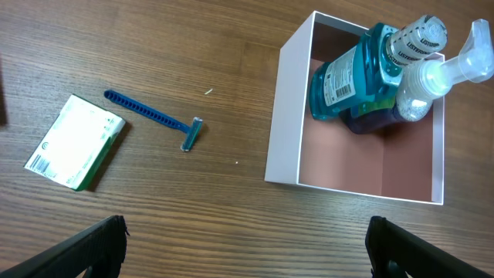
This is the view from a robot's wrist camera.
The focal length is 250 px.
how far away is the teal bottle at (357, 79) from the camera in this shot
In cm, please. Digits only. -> 25.9
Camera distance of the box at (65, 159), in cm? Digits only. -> 25.1
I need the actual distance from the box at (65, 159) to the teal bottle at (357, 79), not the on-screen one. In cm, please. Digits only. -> 30.9
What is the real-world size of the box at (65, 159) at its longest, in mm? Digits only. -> 84
